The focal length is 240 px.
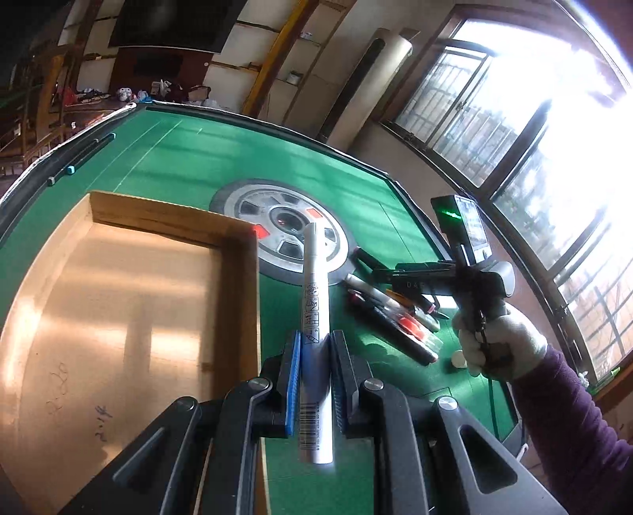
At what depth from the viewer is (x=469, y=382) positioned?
295 mm

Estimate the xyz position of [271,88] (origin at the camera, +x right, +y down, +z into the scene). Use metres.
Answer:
(-0.378, -1.709, 1.758)

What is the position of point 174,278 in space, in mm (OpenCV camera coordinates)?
(-127, 5, 198)

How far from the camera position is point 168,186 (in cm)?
28.2

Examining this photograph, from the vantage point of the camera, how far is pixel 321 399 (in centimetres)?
10.2

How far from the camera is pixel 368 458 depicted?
6.69 inches

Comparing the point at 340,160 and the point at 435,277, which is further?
the point at 340,160

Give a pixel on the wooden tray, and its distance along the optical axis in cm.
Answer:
(241,254), 24.2 cm

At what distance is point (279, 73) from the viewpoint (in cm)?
164.0

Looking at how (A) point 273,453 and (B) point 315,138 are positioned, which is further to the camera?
(B) point 315,138

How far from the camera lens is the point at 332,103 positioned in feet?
6.128

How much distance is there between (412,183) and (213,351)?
1.675 m

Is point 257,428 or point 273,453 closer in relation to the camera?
point 257,428

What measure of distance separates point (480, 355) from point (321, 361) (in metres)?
0.214

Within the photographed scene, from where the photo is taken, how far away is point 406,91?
1.644m

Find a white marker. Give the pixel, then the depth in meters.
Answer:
[315,301], 0.128 meters

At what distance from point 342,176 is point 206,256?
1.540 feet

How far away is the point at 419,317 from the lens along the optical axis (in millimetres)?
302

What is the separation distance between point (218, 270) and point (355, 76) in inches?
84.82
